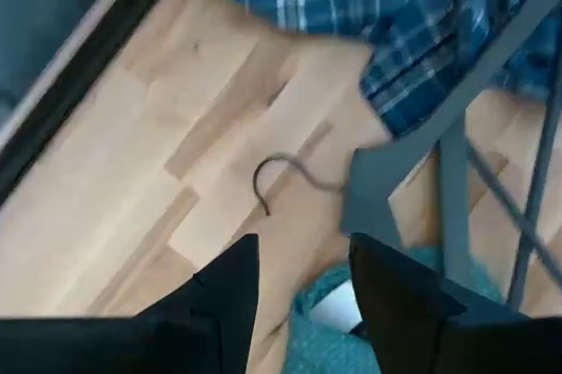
<question>How far away from the viewer does the plaid shirt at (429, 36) sit? I need it in mm.</question>
<answer>277</answer>
<question>How far do the fingertips need to slide left or right to match up with the plaid shirt? I need it in mm. Positive means right.</question>
<answer>+114</answer>
<question>From the gripper's perspective, how far above or below its aim is the plaid shirt? I need it in mm. Count down as positive.</question>
<answer>-81</answer>
